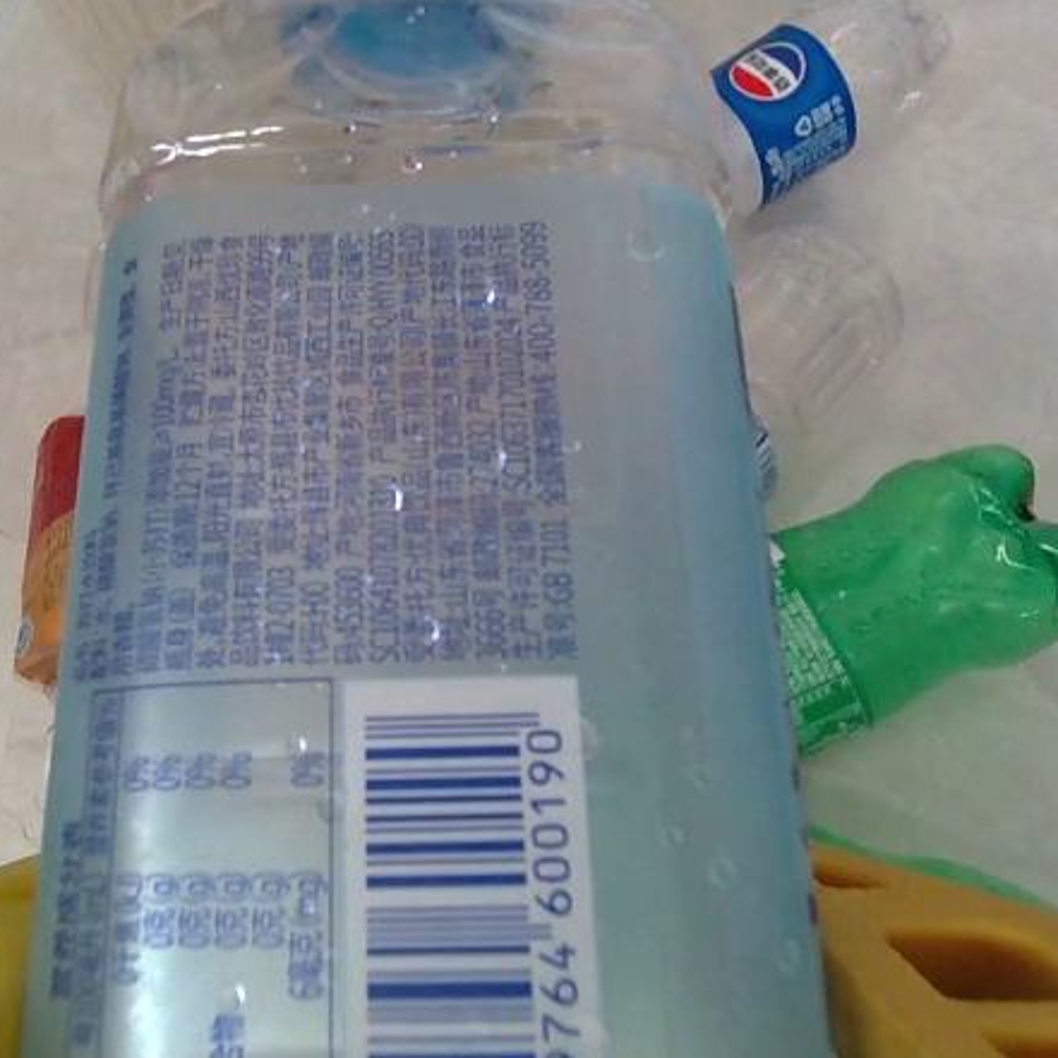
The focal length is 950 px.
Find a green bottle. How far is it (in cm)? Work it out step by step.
Pixel: (934, 579)
Endpoints: (874, 485), (955, 670)
Apparent size = √((955 - 874)² + (670 - 485)²) = 202 px
True size ≈ 5.4 cm
Distance = focal length × true size / apparent size = 950 × 5.4 / 202 = 25.4 cm
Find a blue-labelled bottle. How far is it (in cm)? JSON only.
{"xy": [428, 812], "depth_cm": 5.6}
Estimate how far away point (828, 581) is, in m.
0.25
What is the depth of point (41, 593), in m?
0.31
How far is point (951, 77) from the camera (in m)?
0.41
